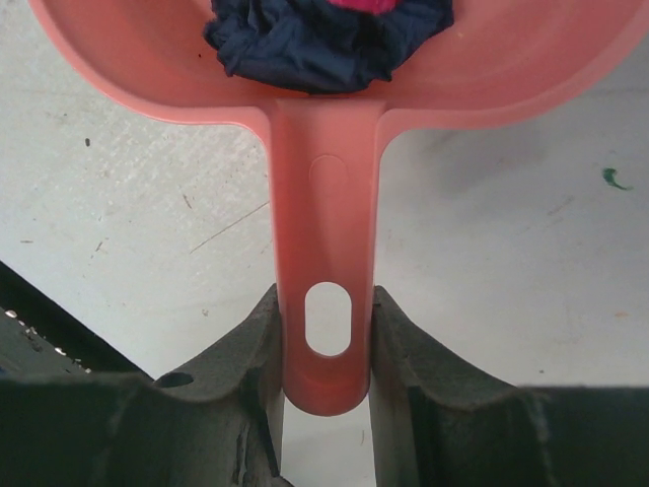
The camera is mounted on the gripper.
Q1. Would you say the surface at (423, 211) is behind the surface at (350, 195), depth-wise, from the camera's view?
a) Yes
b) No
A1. a

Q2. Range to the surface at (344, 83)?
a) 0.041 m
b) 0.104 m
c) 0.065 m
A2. b

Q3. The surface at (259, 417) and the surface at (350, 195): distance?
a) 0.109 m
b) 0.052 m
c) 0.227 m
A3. b

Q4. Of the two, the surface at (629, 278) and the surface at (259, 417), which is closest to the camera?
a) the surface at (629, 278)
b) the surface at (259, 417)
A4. b

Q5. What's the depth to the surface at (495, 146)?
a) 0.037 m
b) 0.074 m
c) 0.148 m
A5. c

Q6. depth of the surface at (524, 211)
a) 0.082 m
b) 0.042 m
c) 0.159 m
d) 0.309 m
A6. c

